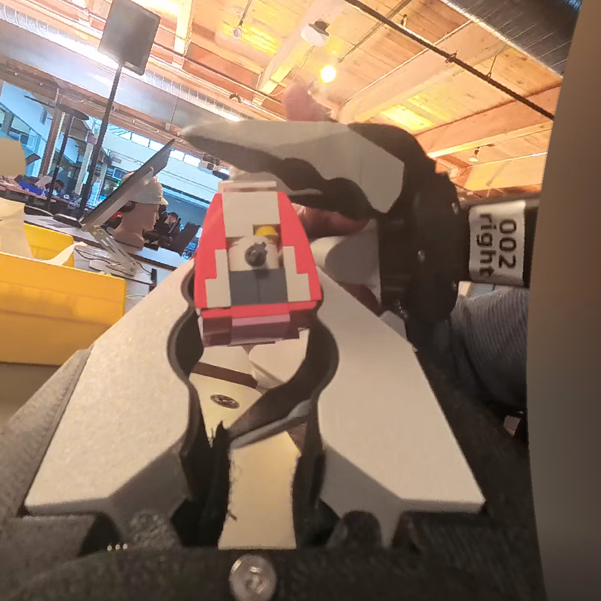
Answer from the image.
Say the depth of the point at (484, 206). (Unit: inches) 8.4 inches
Which of these two is further from the camera: the point at (394, 103), the point at (393, 376)? The point at (394, 103)
Is the separation between the point at (75, 417) and the camera under 1.8 inches? No
